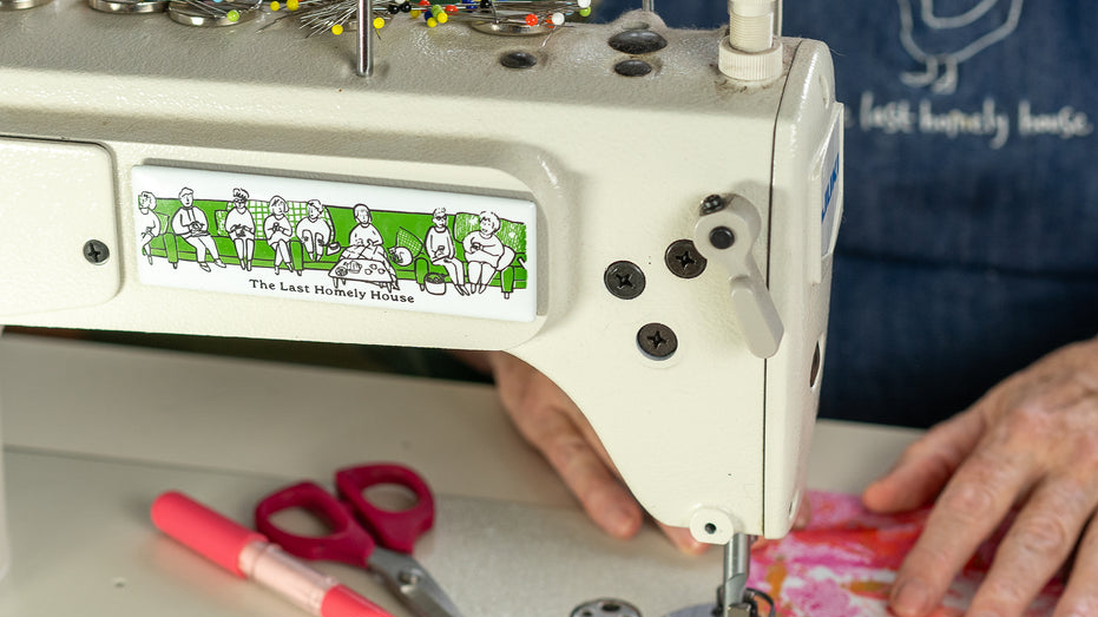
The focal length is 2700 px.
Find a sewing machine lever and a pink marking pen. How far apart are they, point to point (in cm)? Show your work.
Sewing machine lever: pixel (738, 261), depth ≈ 90.3 cm
Pink marking pen: pixel (275, 570), depth ≈ 105.3 cm
Gap across the image ≈ 21.0 cm
Depth gap = 105.3 - 90.3 = 15.0 cm
Straight-line distance = √(gap across the image² + depth gap²) = √(21.0² + 15.0²) = 25.8 cm
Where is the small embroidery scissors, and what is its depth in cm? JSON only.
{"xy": [373, 540], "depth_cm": 108.1}
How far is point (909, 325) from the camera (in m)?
1.372
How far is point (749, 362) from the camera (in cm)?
93.9
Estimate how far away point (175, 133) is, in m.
0.936
